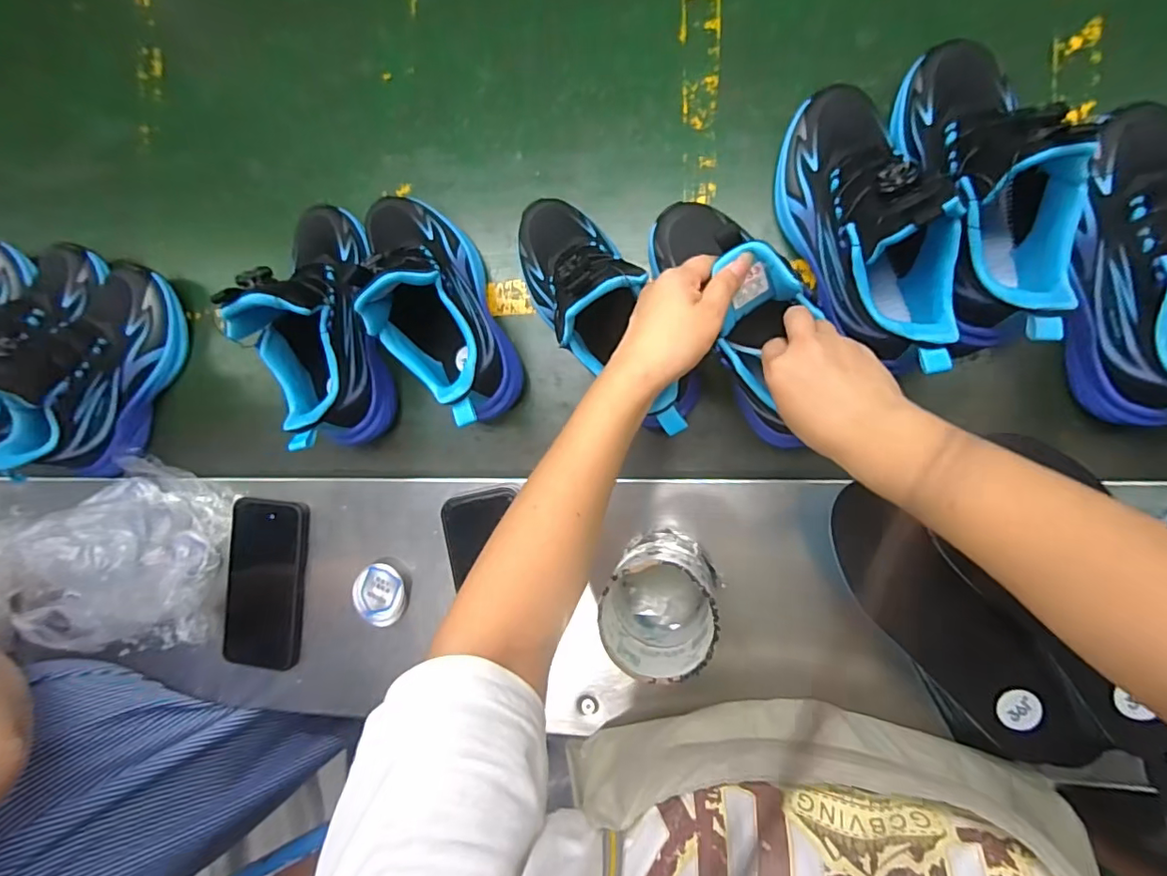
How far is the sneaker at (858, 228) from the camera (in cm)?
40.6
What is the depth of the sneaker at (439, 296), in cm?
47.8
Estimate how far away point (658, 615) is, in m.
0.391
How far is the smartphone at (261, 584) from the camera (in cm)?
54.0
